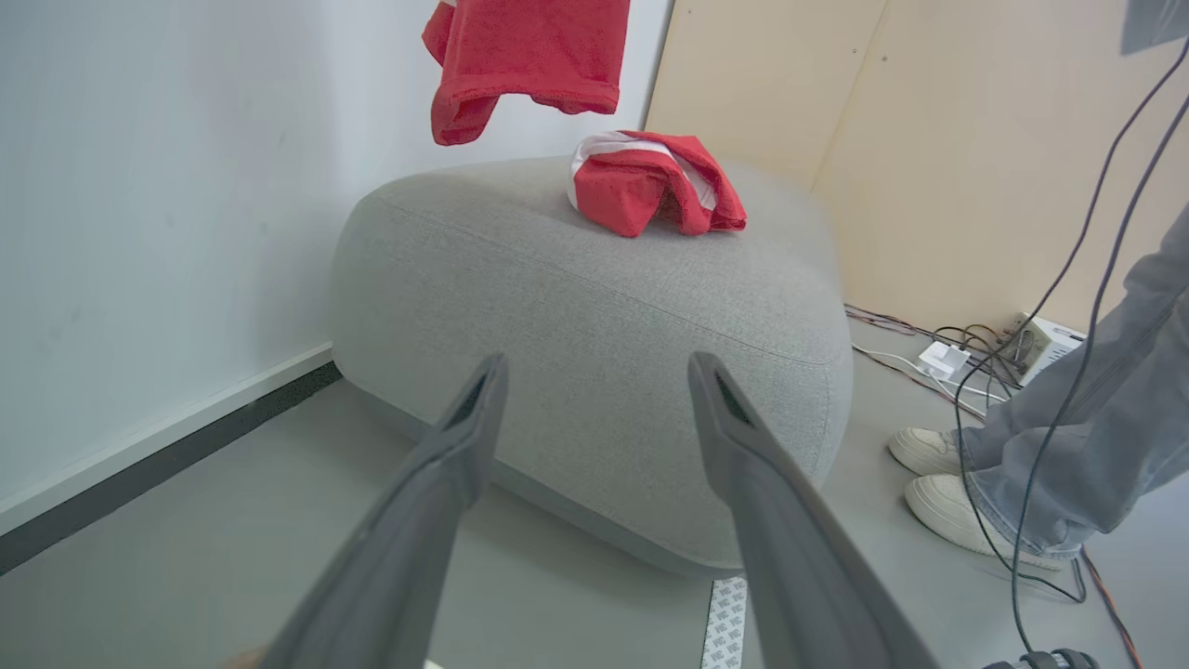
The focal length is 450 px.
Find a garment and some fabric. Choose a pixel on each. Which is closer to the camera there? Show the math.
Garment: at (1091, 479), depth: about 52.2 cm
Fabric: at (633, 168), depth: about 42.6 cm
Compare the depths: 42.6 < 52.2
Closer to the camera: fabric
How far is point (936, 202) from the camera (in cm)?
113.7
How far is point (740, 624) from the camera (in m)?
0.478
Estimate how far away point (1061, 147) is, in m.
0.998
